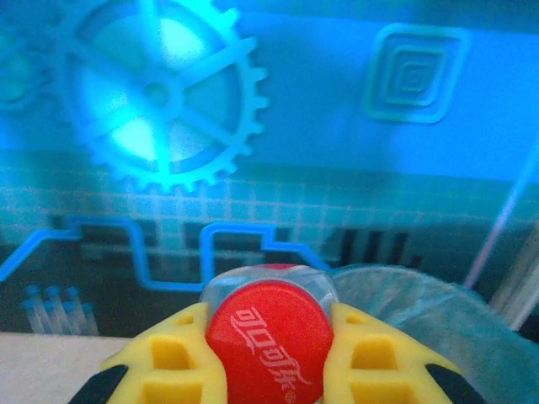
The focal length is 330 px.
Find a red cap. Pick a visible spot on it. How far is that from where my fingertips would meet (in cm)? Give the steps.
Where the fingertips would meet: at (275, 327), depth: about 9.3 cm
Red cap: at (270, 332), depth: about 7.5 cm
Forward = object depth - fingertip depth = 7.5 - 9.3 = -1.8 cm
Right of the fingertips: about -0.1 cm
Down from the fingertips: about -0.5 cm
Distance = sqrt(forward^2 + right^2 + down^2) = sqrt((-1.8)^2 + (-0.1)^2 + (-0.5)^2) = 1.9 cm
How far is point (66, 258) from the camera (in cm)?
56.7
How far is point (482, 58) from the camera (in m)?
0.400
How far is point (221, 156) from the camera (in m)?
0.473
